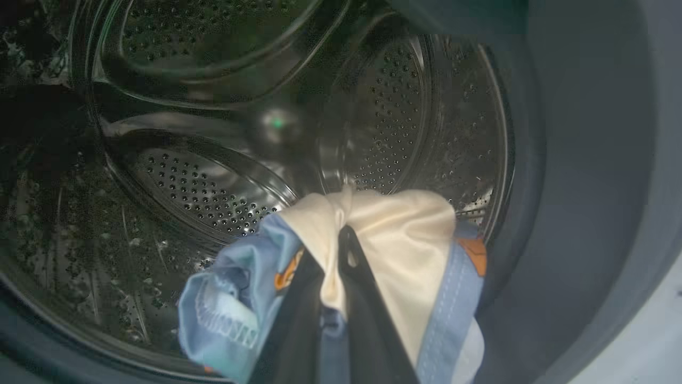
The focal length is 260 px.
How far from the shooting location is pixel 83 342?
0.169 m

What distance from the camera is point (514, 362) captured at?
5.37 inches

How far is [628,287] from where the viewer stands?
0.284 feet

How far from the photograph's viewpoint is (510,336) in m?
0.139

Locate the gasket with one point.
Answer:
(586, 187)

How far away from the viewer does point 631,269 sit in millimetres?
83

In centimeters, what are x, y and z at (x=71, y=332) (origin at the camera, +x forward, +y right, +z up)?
(16.5, -18.0, -9.7)

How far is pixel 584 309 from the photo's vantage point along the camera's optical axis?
0.339 feet

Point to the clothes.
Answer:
[410,235]

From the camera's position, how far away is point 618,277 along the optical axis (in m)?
0.087

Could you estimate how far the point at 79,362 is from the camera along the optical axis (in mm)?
158
